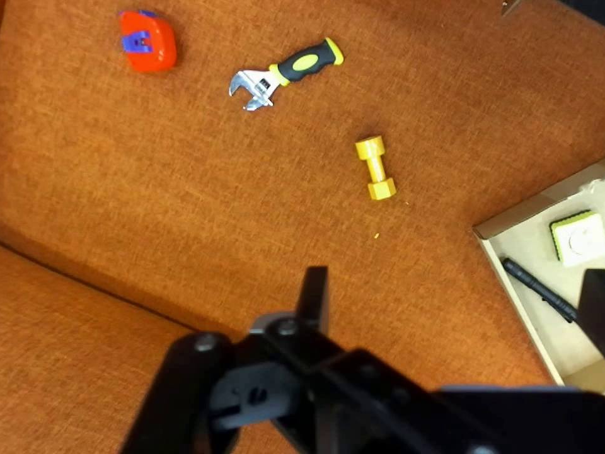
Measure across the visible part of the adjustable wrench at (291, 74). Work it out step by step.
True span ~ 11.3 cm
Endpoints: (247, 91), (342, 55)
Span in the image = sqrt((342 - 247)**2 + (91 - 55)**2) = 102 px
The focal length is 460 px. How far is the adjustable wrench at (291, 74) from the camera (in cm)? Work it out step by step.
Depth = focal length * true span / span in the image = 460 * 11.3 / 102 = 51.0 cm
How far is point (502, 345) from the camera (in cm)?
59.2
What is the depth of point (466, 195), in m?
0.54
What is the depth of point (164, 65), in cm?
50.1
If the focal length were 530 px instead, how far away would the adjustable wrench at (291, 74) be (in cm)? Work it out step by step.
Depth = focal length * true span / span in the image = 530 * 11.3 / 102 = 58.7 cm
